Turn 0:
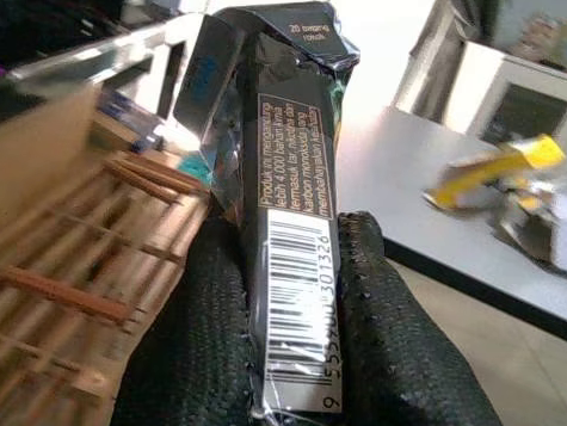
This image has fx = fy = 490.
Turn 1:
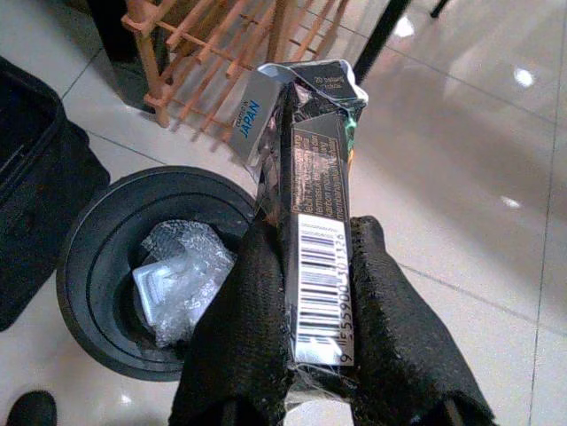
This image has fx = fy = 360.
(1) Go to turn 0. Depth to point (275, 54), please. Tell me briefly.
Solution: Close to 95 mm.
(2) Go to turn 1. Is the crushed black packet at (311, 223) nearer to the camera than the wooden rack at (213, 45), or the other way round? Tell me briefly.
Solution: Going with the crushed black packet.
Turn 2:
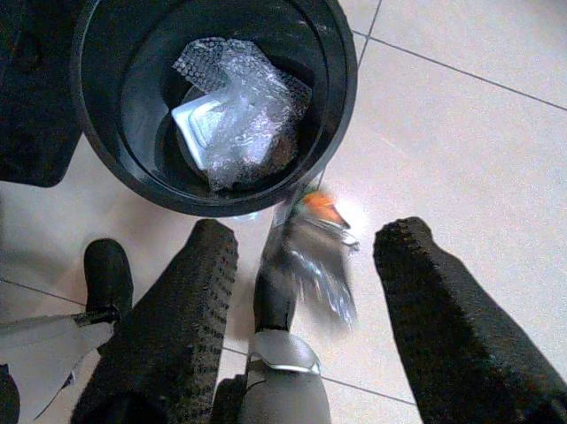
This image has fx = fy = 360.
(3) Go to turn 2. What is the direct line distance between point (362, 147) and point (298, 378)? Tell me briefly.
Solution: They're about 398 mm apart.
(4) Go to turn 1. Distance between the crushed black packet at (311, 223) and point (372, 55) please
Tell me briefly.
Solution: Estimated: 496 mm.
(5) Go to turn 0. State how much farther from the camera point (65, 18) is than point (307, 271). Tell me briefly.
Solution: 750 mm more distance.
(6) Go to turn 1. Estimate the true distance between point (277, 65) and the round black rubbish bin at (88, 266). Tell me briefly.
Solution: Estimated: 419 mm.
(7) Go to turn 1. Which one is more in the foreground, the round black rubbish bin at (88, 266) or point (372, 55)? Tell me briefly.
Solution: The round black rubbish bin at (88, 266), I think.
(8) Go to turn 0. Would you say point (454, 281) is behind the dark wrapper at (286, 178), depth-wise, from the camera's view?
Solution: Yes
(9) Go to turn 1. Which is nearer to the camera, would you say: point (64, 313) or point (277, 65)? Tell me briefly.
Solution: Point (277, 65) is closer.
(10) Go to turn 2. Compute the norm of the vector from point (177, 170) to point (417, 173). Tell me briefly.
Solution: ~375 mm
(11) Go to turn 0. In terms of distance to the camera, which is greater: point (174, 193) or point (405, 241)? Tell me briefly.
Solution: Point (174, 193) is farther.
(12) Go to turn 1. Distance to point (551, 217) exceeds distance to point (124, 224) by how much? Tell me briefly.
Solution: Around 361 mm deeper.
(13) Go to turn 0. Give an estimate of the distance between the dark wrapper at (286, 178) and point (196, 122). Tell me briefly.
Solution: Approximately 43 mm.
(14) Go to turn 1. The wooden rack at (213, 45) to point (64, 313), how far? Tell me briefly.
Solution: That's roughly 371 mm.
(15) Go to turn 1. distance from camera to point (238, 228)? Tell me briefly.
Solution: About 532 mm.
